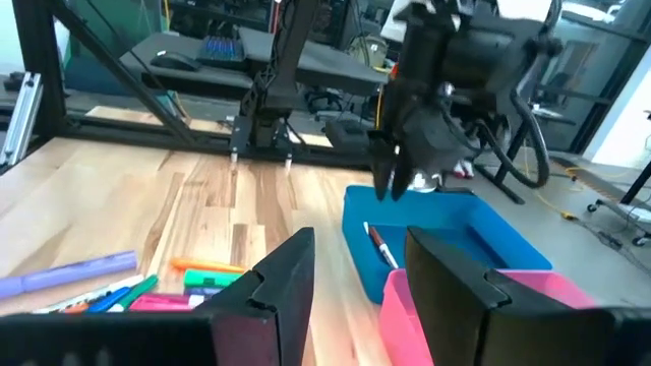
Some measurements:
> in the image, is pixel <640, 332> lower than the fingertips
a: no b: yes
b
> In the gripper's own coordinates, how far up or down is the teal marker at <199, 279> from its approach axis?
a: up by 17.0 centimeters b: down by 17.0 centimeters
b
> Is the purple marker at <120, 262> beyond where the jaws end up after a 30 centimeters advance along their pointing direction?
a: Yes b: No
b
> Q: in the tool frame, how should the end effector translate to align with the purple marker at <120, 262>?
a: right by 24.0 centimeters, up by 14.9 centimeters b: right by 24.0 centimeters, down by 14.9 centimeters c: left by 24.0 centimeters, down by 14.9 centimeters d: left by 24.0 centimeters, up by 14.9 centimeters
c
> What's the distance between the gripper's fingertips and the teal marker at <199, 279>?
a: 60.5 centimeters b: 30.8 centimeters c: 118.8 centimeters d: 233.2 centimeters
b
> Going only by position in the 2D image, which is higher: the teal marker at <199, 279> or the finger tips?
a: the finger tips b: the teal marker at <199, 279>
a
